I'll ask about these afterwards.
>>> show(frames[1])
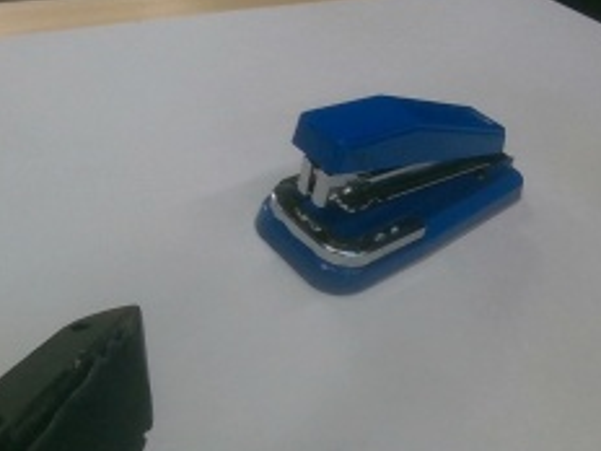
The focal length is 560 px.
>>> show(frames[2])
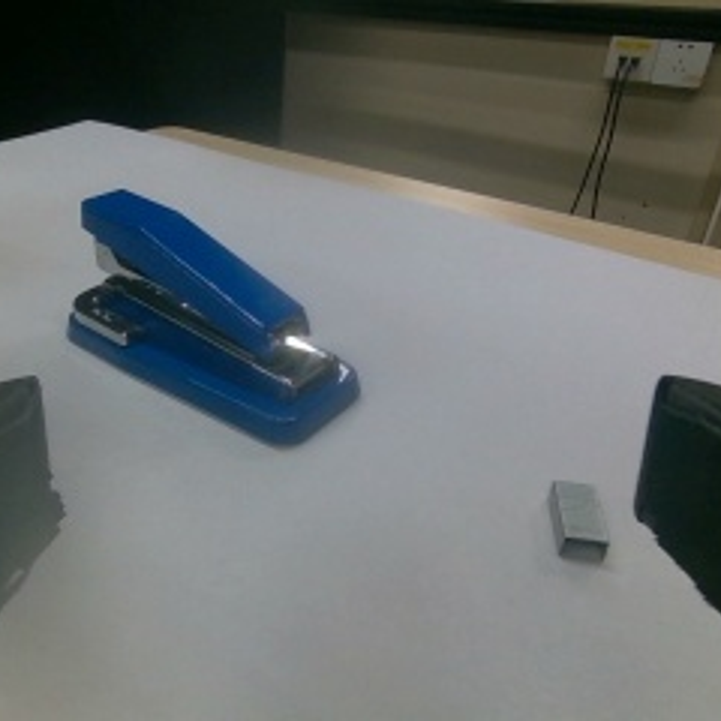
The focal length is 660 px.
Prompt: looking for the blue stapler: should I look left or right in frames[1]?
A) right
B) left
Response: A) right

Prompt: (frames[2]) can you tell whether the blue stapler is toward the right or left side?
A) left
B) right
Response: A) left

